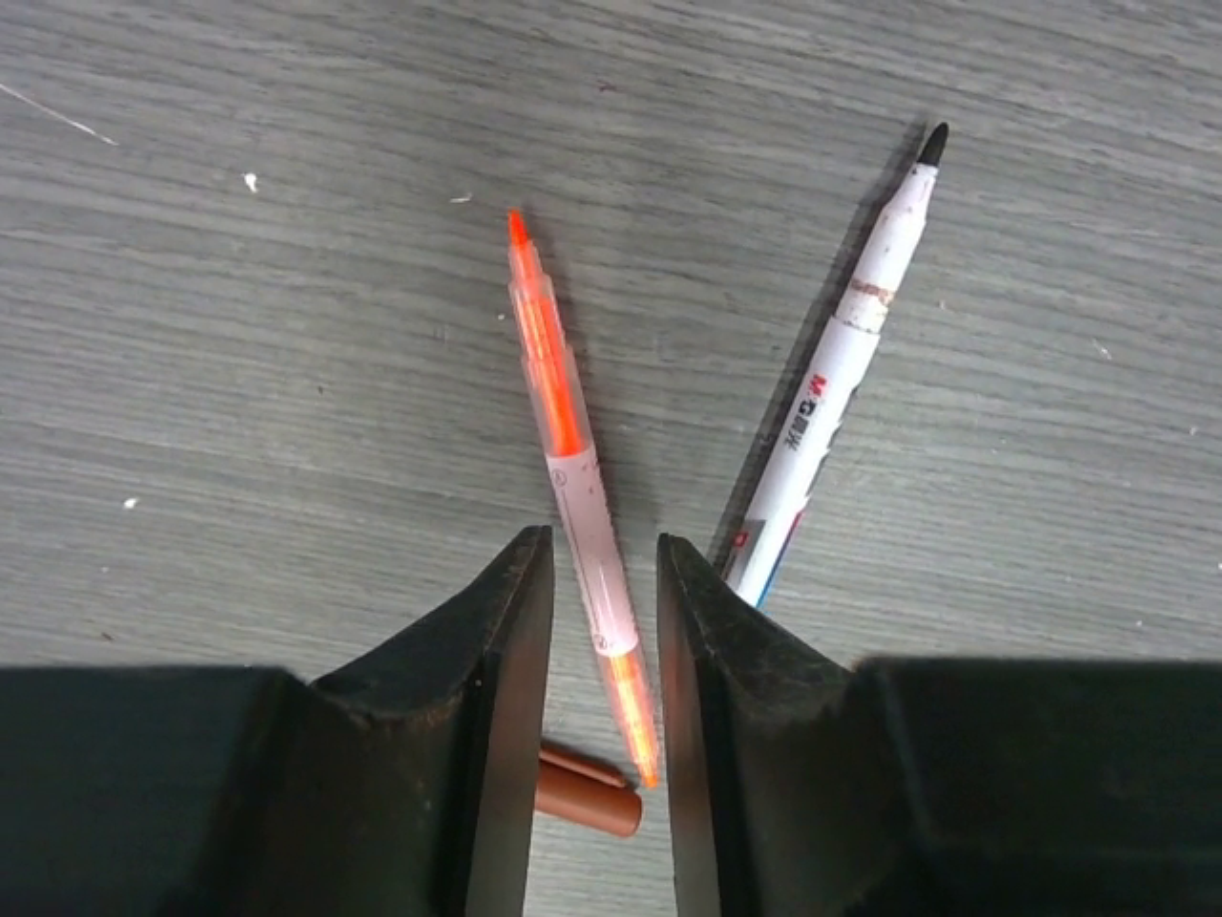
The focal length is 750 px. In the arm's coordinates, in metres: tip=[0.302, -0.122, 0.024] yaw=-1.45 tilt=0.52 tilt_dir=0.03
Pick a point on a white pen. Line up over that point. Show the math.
White pen: at (846, 348)
Going straight down, the gripper lands at: (599, 537)
Gap right in the image ≈ 0.045 m
Gap up in the image ≈ 0.040 m
Image right, in the arm's axes = (cos(yaw), sin(yaw)) = (cos(-1.45), sin(-1.45)) = (0.121, -0.993)
Image up, in the arm's axes = (-sin(yaw), cos(yaw)) = (0.993, 0.121)
Move = gap right × image right + gap up × image up = 0.045 × (0.121, -0.993) + 0.040 × (0.993, 0.121) = (0.045, -0.040) m
New position = tip + move = (0.302, -0.122) + (0.045, -0.040) = (0.347, -0.162) m
Distance to move = √(0.045² + (-0.040)²) = 0.060 m
Lined up already (within 0.02 m)? 0.060 ≥ 0.02, so no
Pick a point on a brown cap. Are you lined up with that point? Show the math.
Brown cap: at (579, 791)
Going straight down, the gripper lands at: (599, 537)
Gap right in the image ≈ -0.004 m
Gap up in the image ≈ -0.070 m
Image right, in the arm's axes = (cos(yaw), sin(yaw)) = (cos(-1.45), sin(-1.45)) = (0.121, -0.993)
Image up, in the arm's axes = (-sin(yaw), cos(yaw)) = (0.993, 0.121)
Move = gap right × image right + gap up × image up = -0.004 × (0.121, -0.993) + (-0.070) × (0.993, 0.121) = (-0.070, -0.004) m
New position = tip + move = (0.302, -0.122) + (-0.070, -0.004) = (0.232, -0.126) m
Distance to move = √((-0.070)² + (-0.004)²) = 0.070 m
Lined up (within 0.02 m)? 0.070 ≥ 0.02, so no
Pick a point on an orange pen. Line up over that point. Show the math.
Orange pen: at (548, 363)
Going straight down, the gripper lands at: (599, 537)
Gap right in the image ≈ -0.010 m
Gap up in the image ≈ 0.036 m
Image right, in the arm's axes = (cos(yaw), sin(yaw)) = (cos(-1.45), sin(-1.45)) = (0.121, -0.993)
Image up, in the arm's axes = (-sin(yaw), cos(yaw)) = (0.993, 0.121)
Move = gap right × image right + gap up × image up = -0.010 × (0.121, -0.993) + 0.036 × (0.993, 0.121) = (0.035, 0.014) m
New position = tip + move = (0.302, -0.122) + (0.035, 0.014) = (0.337, -0.108) m
Distance to move = √(0.035² + 0.014²) = 0.038 m
Lined up already (within 0.02 m)? 0.038 ≥ 0.02, so no
